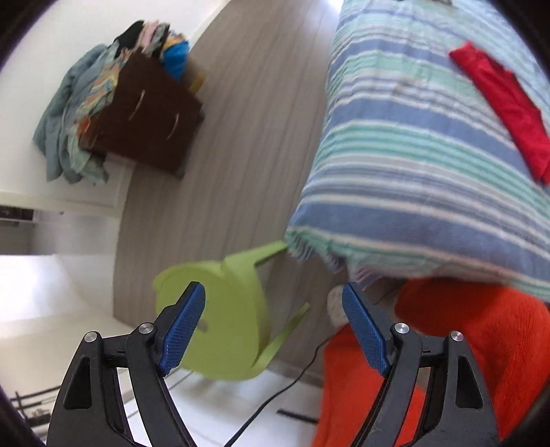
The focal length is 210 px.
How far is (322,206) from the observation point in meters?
0.35

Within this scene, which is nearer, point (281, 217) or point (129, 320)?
point (281, 217)

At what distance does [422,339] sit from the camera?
6.2 centimetres

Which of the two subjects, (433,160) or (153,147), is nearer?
(433,160)

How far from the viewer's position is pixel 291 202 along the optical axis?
0.79 metres

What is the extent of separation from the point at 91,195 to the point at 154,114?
59.2 cm

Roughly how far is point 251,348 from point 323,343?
48.6 cm

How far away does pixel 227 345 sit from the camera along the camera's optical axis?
380 millimetres

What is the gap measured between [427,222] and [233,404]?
0.72 meters

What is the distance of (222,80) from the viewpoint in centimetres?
91.4

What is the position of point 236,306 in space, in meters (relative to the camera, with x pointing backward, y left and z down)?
(-0.371, 0.065, 0.147)

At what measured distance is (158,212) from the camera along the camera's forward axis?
3.179ft

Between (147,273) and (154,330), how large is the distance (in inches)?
44.21

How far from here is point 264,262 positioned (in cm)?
53.9

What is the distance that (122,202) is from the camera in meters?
1.03

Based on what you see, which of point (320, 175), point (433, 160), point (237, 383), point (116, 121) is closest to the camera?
point (433, 160)

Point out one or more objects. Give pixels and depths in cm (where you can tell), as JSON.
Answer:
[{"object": "black cable", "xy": [263, 405]}, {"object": "brown drawer chest", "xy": [144, 113], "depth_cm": 59.1}, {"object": "orange fuzzy rug", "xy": [504, 349]}, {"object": "green stool", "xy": [223, 320], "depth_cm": 38.1}]

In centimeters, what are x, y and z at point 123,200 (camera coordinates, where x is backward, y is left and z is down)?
(-104.1, 88.5, -15.8)
